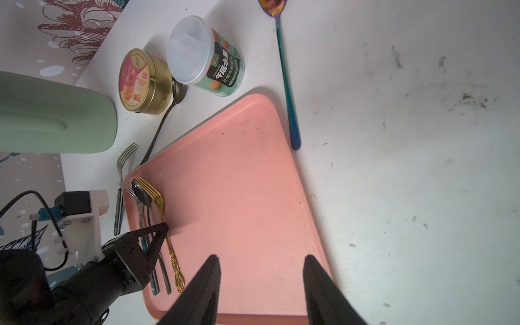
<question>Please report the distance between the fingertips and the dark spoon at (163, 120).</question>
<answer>32.0 centimetres</answer>
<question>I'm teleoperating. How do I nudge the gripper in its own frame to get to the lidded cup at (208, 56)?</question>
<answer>5.8 centimetres left; 9.4 centimetres up; 15.7 centimetres forward</answer>
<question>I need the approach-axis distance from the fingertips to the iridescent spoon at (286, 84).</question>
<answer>17.3 centimetres</answer>
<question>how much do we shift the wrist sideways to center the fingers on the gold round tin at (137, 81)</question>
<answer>21.1 centimetres left</answer>
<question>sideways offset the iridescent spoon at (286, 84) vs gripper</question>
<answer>2.9 centimetres right</answer>
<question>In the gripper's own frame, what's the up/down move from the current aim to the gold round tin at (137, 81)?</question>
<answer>6.2 centimetres up</answer>
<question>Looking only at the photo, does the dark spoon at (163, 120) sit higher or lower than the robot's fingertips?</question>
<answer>higher</answer>
